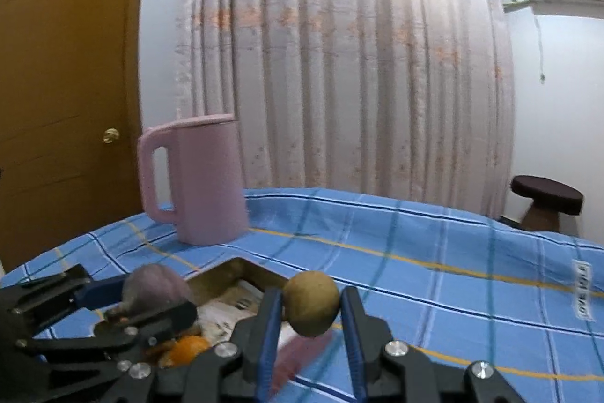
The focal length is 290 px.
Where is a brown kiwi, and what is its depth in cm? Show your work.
Pixel: (311, 309)
Edges: (311, 270), (311, 337)
Span in the image = 337 - 270 = 67 px
True span ~ 2.8 cm
Distance from the camera = focal length * true span / span in the image = 290 * 2.8 / 67 = 12.1 cm
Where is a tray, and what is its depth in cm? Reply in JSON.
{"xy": [224, 273], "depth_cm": 33.2}
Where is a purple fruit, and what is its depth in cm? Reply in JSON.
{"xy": [156, 289], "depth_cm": 14.9}
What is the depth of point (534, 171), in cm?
187.9
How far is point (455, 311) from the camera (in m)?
0.286
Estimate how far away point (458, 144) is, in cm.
168.1
